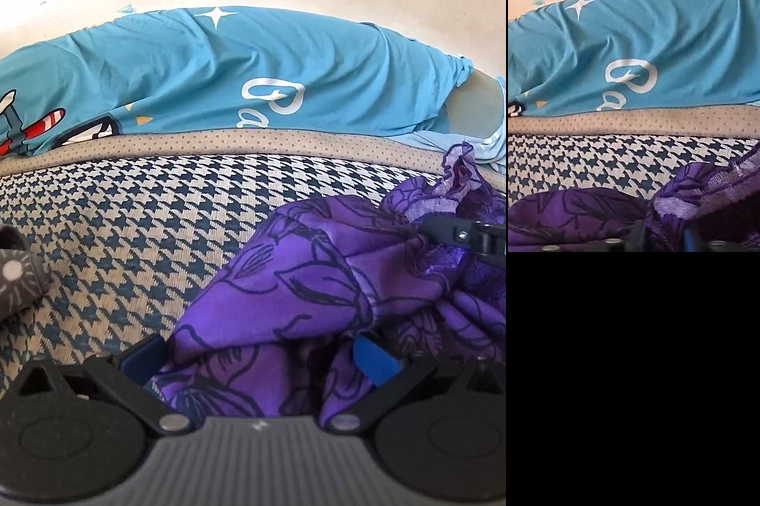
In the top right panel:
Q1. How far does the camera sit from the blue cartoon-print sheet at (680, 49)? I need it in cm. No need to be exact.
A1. Close to 32 cm.

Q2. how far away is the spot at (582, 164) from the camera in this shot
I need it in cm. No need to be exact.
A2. Somewhere near 31 cm.

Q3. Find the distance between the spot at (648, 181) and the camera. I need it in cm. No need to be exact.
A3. It's about 26 cm away.

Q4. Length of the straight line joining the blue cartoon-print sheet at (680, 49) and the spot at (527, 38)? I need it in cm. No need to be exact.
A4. Roughly 25 cm in a straight line.

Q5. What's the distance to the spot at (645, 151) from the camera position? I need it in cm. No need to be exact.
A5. The depth is 30 cm.

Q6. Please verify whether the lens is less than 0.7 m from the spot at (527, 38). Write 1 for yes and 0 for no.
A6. 1

